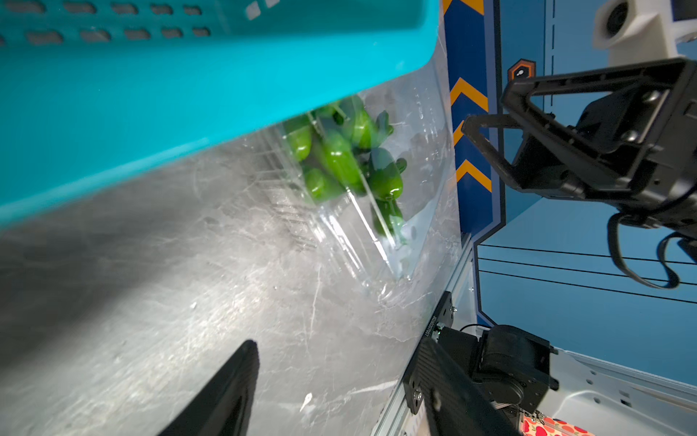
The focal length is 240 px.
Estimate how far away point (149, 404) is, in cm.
11.6
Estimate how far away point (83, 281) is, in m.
0.098
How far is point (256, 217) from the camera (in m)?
0.157
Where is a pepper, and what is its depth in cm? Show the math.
Position in the image: (386, 184)
Opposite edges: (368, 172), (401, 177)
Span in the image = √((401 − 368)² + (177 − 172)²) = 33 px
Physical span ≈ 2.4 cm
Distance from the camera = focal length × physical span / span in the image = 240 × 2.4 / 33 = 17.5 cm
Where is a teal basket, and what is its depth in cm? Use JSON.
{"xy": [131, 84], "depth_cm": 4.3}
